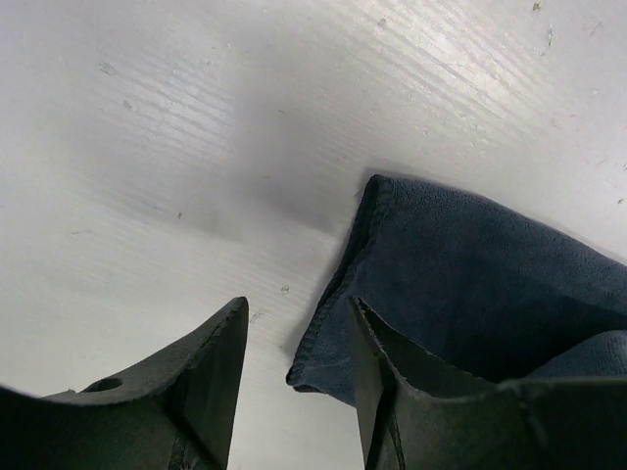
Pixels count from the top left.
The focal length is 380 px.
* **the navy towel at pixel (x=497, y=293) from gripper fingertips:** 10.7 cm
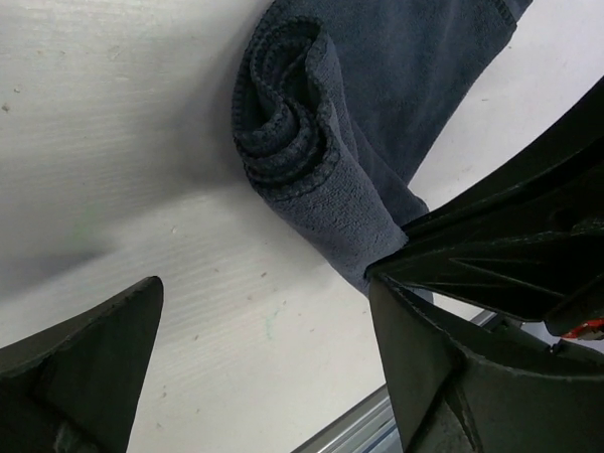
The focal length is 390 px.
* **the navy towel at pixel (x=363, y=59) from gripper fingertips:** 12.5 cm
